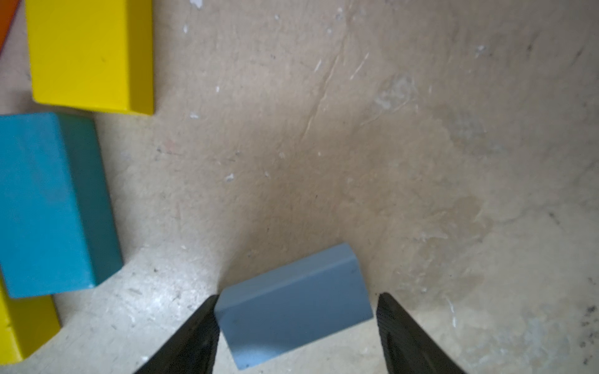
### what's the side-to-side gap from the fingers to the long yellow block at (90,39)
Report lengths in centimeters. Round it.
7 cm left, approximately.

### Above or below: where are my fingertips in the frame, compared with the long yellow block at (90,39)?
In the frame, the fingertips are below the long yellow block at (90,39).

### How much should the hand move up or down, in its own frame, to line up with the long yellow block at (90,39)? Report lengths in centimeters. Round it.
It's 10 cm up.

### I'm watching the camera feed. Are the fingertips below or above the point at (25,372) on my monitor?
The fingertips appear above the point at (25,372) in the picture.

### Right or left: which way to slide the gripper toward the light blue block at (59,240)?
Hmm, left.

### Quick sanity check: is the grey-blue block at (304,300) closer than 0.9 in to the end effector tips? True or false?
true

